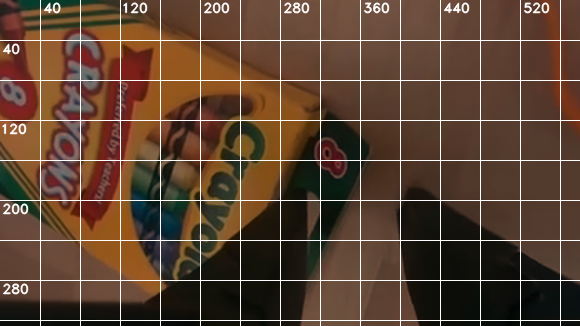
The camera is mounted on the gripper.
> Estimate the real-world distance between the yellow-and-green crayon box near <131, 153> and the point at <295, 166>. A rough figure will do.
4 cm
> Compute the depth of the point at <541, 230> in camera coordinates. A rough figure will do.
9 cm
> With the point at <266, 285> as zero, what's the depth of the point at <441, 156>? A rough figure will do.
3 cm
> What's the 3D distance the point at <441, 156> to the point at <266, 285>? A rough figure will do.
5 cm
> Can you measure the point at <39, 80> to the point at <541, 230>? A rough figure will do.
12 cm
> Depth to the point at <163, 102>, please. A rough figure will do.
10 cm
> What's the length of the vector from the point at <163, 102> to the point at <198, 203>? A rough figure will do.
2 cm
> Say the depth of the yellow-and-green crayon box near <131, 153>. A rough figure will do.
11 cm
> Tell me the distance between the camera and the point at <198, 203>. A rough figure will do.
10 cm
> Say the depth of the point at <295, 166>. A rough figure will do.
10 cm
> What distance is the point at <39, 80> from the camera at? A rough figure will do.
11 cm
